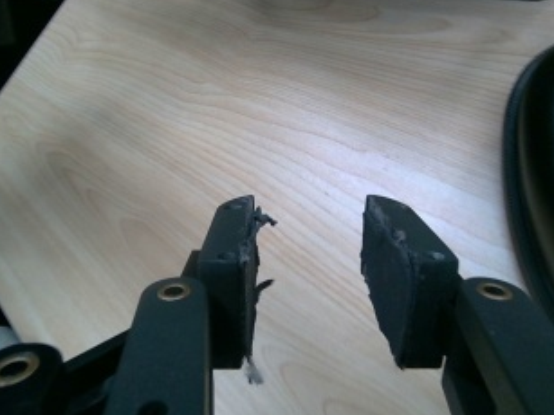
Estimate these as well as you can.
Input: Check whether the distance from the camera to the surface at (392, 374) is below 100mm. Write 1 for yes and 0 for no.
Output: 0
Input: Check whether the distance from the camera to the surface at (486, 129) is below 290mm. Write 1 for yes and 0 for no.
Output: 1
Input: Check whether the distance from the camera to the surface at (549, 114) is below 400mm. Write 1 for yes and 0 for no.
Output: 1
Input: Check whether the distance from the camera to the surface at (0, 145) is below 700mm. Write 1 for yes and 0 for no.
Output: 1
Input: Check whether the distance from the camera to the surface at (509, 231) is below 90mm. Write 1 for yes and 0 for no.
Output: 0
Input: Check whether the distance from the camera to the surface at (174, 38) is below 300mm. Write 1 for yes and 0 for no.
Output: 0
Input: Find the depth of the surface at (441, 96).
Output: about 224mm
